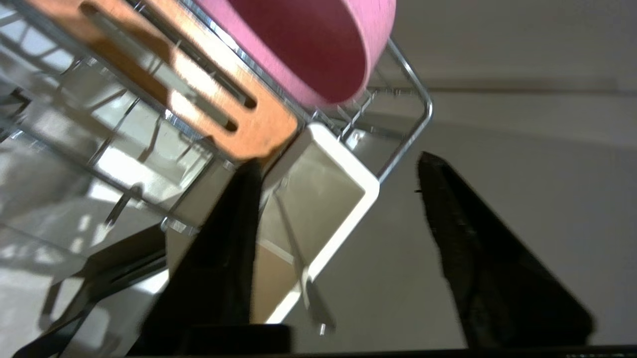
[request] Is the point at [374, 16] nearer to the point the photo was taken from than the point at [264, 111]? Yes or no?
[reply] yes
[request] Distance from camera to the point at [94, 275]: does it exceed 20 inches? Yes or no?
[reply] yes
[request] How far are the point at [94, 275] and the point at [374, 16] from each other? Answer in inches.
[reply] around 28.6 inches
